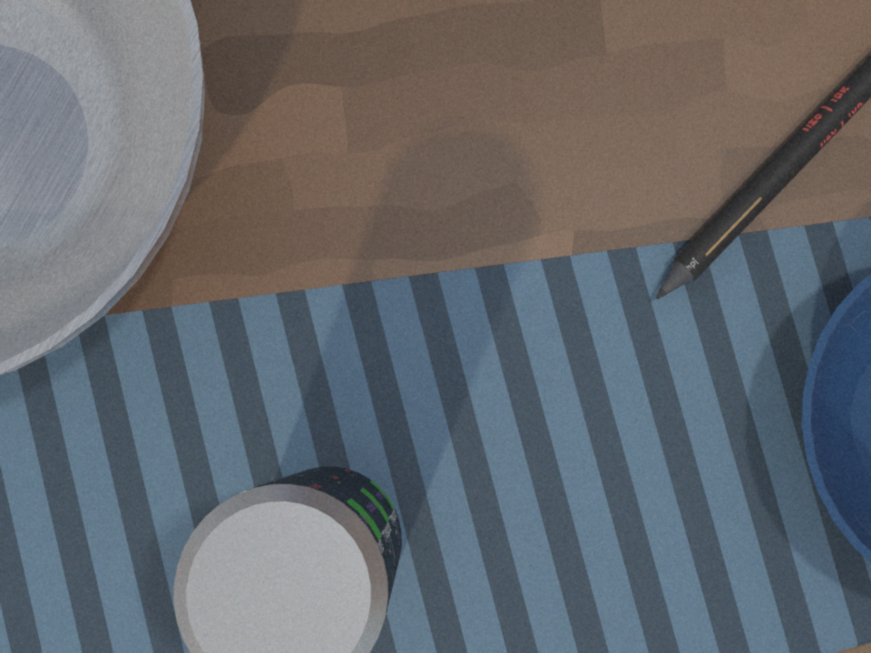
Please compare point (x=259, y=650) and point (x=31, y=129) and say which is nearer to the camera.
point (x=259, y=650)
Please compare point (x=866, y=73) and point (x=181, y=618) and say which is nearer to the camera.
point (x=181, y=618)
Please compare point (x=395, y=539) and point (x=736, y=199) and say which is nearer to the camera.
point (x=395, y=539)
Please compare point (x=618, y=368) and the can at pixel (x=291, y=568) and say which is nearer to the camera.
the can at pixel (x=291, y=568)
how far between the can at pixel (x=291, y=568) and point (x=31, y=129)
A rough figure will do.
approximately 226 millimetres
